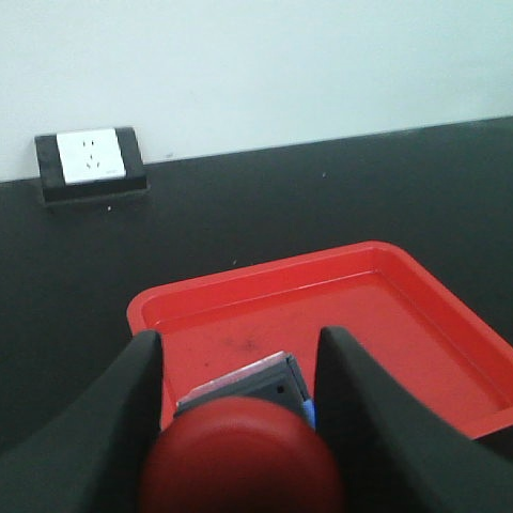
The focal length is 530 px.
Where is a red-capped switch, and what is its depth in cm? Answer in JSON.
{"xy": [242, 461], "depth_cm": 7.9}
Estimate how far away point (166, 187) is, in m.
0.81
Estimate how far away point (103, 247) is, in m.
0.68
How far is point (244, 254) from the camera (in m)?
0.67
